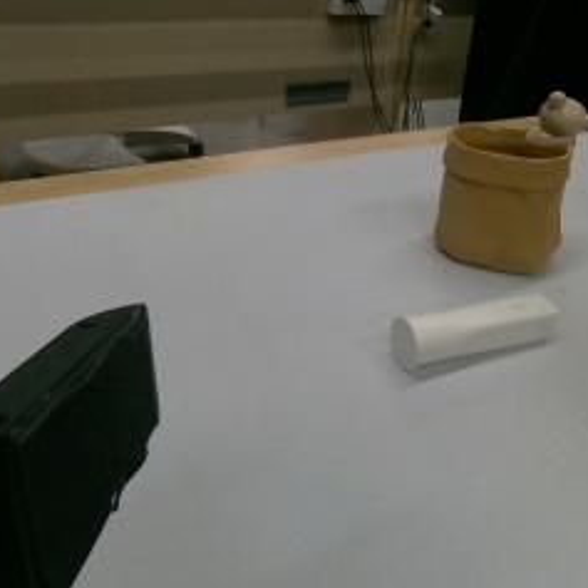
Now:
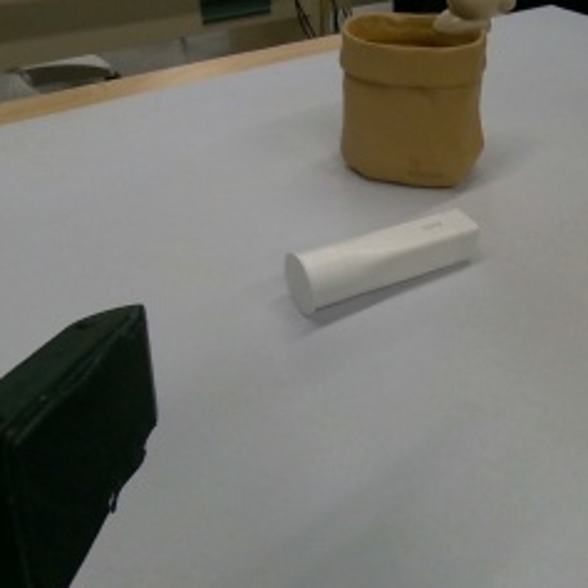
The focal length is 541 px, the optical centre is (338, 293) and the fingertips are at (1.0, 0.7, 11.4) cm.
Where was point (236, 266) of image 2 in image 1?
[344, 324]
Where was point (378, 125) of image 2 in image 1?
[471, 216]
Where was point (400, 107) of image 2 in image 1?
[493, 204]
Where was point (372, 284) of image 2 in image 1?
[466, 350]
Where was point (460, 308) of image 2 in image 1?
[540, 380]
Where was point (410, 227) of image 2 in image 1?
[500, 305]
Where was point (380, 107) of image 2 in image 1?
[475, 202]
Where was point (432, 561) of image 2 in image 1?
out of view
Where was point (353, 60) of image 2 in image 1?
[455, 161]
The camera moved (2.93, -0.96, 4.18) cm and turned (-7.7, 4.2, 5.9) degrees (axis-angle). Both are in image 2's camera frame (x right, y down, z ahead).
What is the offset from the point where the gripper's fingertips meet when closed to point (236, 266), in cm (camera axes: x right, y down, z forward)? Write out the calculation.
Match in image 1: (344, 324)
Lens distortion: small
Corrected for the turn = (344, 324) rotated by (7.7, -4.2, -5.9) degrees = (304, 253)
Shift in x = 304 − 236 = 68 px
Pixels from centre = 304 − 338 = -34 px
Depth = (focal length × move right − pixels from centre × move ahead) / shift = (541 × 2.93 − (-34) × 4.18) / 68 = (1585.13 − (-142.12)) / 68 = 1727.25 / 68 = 25.4 cm
Right of the camera = (x − centre x) × depth / focal length = (236 − 338) × 25.4 / 541 = -4.8 cm
Down from the camera = (y − centre y) × depth / focal length = (266 − 293) × 25.4 / 541 = -1.3 cm
From the fingertips = (right, down, depth) − fingertips = (-4.8, -1.3, 25.4) − (1.0, 0.7, 11.4) = (-5.8, -2.0, 14.0) cm
Between the fingers? no
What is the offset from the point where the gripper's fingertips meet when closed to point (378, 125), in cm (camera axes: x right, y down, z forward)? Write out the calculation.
Match in image 1: (471, 216)
Lens distortion: small
Corrected for the turn = (471, 216) rotated by (7.7, -4.2, -5.9) degrees = (421, 130)
Shift in x = 421 − 378 = 43 px
Pixels from centre = 421 − 338 = 83 px
Depth = (focal length × move right − pixels from centre × move ahead) / shift = (541 × 2.93 − 83 × 4.18) / 43 = (1585.13 − 346.94) / 43 = 1238.19 / 43 = 28.8 cm
Right of the camera = (x − centre x) × depth / focal length = (378 − 338) × 28.8 / 541 = 2.1 cm
Down from the camera = (y − centre y) × depth / focal length = (125 − 293) × 28.8 / 541 = -8.9 cm
From the fingertips = (right, down, depth) − fingertips = (2.1, -8.9, 28.8) − (1.0, 0.7, 11.4) = (1.1, -9.6, 17.4) cm
Between the fingers? no
